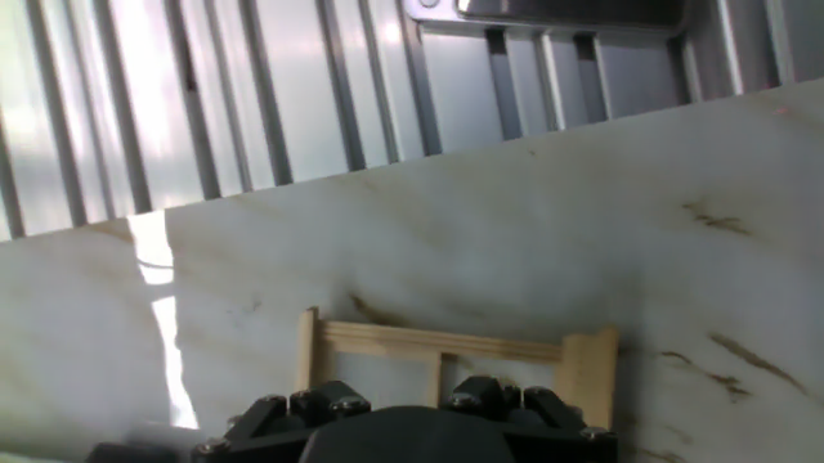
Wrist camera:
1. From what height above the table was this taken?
around 0.29 m
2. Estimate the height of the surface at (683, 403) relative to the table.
around 0.00 m
